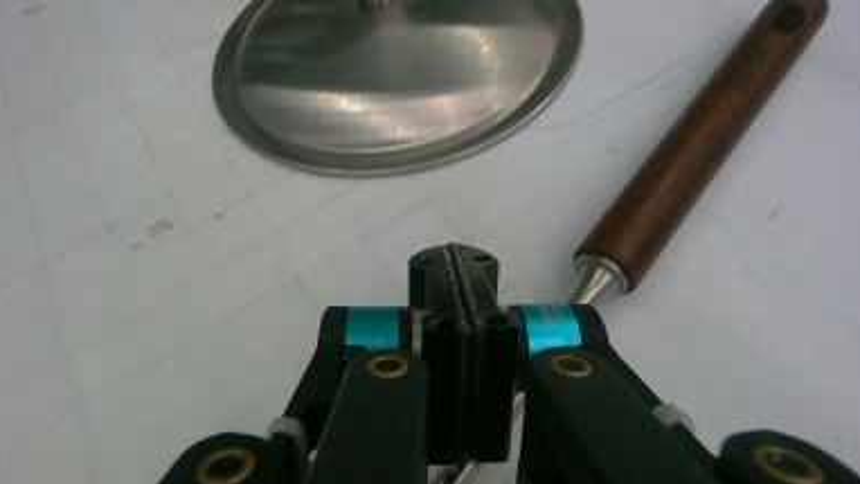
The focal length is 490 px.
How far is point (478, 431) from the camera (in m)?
0.076
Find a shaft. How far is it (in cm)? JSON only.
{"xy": [595, 289], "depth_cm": 12.3}
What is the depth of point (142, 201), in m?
0.172
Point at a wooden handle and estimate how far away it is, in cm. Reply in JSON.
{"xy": [703, 140], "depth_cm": 13.3}
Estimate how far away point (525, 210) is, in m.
0.147
